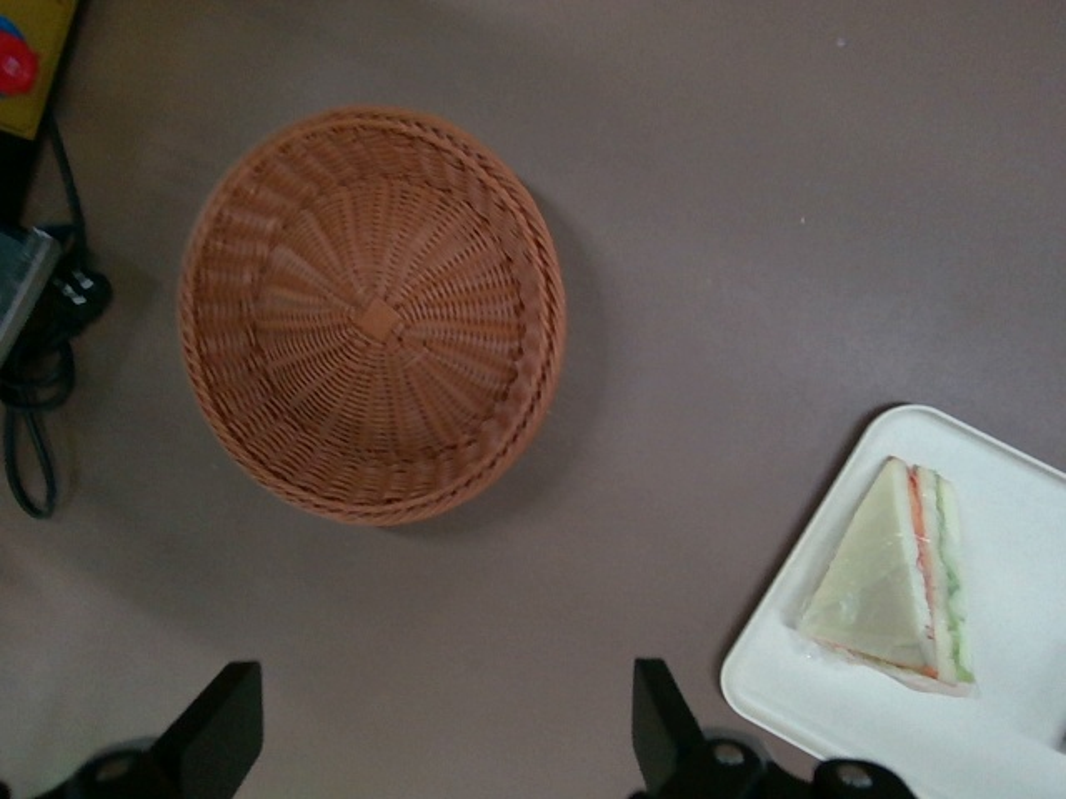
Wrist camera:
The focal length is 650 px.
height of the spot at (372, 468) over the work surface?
2.4 centimeters.
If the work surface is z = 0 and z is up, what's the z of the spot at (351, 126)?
5.1 centimeters.
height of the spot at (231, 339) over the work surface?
2.8 centimeters.
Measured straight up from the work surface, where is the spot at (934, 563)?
2.5 centimeters.
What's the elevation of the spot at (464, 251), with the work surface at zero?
1.7 centimeters.
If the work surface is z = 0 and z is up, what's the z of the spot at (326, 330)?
1.5 centimeters.
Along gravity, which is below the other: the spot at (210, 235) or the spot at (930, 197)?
The spot at (930, 197).
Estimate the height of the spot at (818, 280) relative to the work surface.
0.0 centimeters.
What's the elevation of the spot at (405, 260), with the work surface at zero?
1.9 centimeters.
